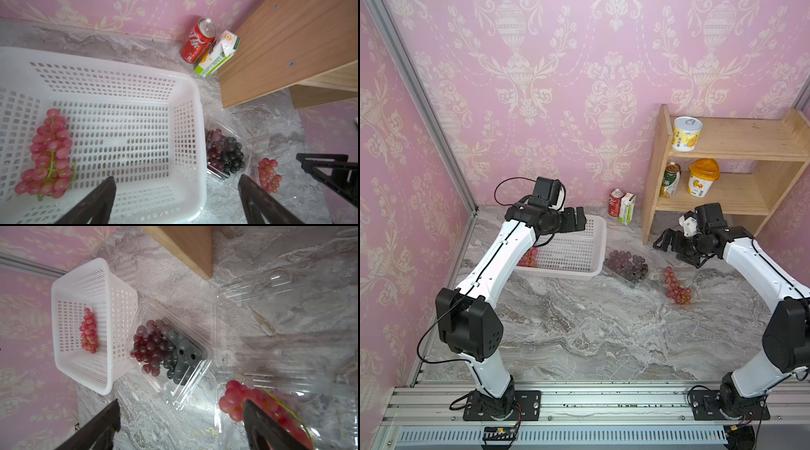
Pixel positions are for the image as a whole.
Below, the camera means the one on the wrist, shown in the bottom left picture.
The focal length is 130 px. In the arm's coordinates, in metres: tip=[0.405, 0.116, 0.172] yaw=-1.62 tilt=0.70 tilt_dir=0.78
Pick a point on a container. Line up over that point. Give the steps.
Container: pixel (174, 396)
Spot straight below the gripper: (225, 364)
Offset right in the picture ≈ -0.116 m
Offset up in the picture ≈ -0.087 m
Picture right, in the arm's axes = (cos(yaw), sin(yaw)) = (cos(-1.62), sin(-1.62)) = (-0.049, -0.999)
Picture up, in the arm's axes = (-sin(yaw), cos(yaw)) = (0.999, -0.049)
Move = offset right · picture right + offset up · picture up = -0.116 · (-0.049, -0.999) + (-0.087) · (0.999, -0.049) = (-0.081, 0.120) m
New position = tip + move = (0.405, 0.116) + (-0.081, 0.120) = (0.324, 0.236) m
Length of the move = √((-0.081)² + 0.120²) = 0.145 m
Lined up before the move (within 0.02 m)? 0.145 ≥ 0.02, so no
